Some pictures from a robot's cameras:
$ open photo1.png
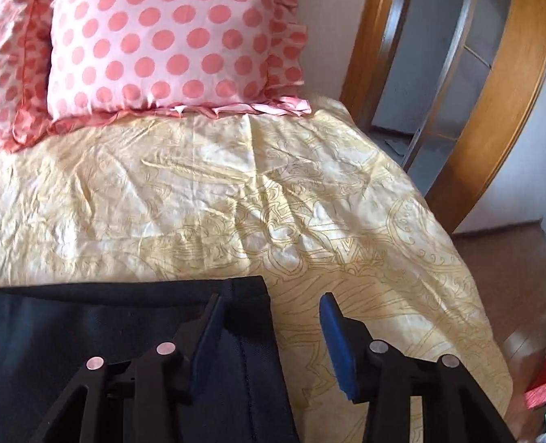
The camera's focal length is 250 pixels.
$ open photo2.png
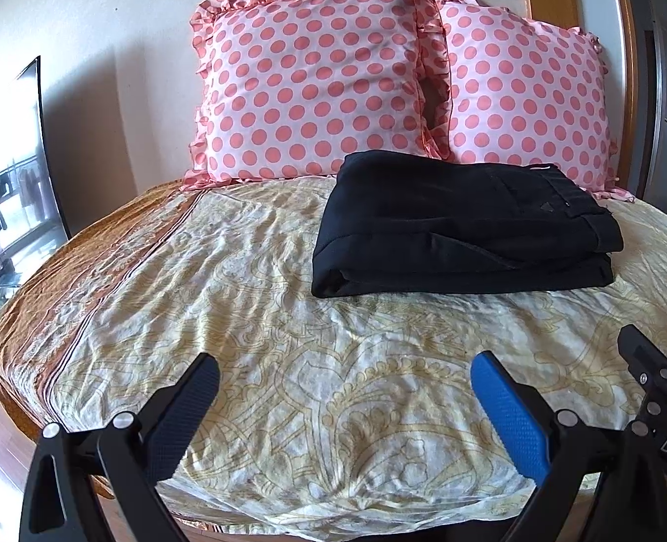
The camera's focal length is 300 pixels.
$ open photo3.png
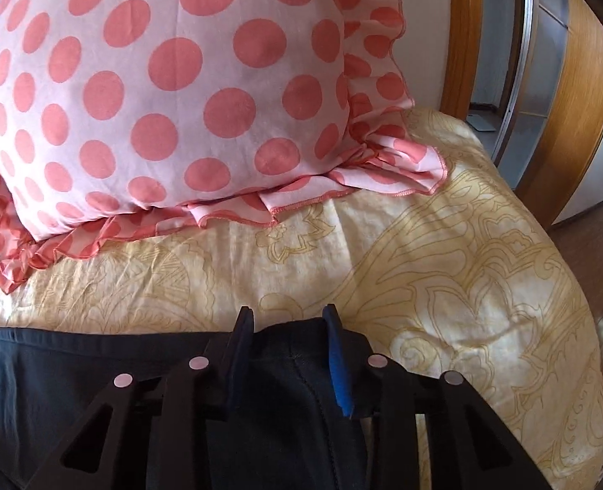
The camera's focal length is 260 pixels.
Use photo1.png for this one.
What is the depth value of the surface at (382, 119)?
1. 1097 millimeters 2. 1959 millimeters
2
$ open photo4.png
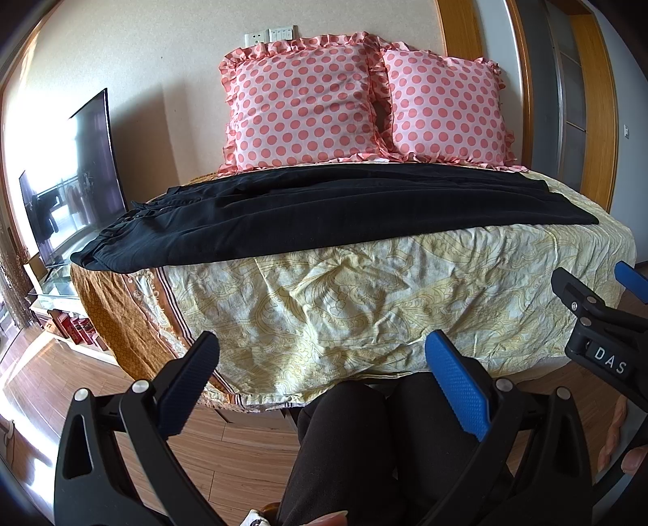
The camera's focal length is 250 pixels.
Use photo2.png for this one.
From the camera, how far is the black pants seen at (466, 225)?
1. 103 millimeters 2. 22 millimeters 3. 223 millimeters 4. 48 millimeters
3
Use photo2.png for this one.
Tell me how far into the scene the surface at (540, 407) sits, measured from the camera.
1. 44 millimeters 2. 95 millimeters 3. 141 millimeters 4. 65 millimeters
4
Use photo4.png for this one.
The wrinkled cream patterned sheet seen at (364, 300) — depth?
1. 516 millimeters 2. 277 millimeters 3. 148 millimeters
2
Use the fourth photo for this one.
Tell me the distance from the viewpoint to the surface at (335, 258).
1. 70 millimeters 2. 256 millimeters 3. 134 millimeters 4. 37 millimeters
2
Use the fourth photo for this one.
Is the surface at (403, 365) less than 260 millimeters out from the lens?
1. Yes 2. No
2
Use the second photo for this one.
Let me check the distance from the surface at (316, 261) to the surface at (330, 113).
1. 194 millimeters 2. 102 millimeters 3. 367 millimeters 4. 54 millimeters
3
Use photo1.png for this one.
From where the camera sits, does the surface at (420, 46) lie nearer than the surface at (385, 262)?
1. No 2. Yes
1
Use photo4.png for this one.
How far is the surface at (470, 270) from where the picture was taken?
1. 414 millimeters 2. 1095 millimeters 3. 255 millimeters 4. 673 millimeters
3
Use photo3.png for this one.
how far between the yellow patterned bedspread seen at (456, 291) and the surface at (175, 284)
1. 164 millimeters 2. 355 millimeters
1
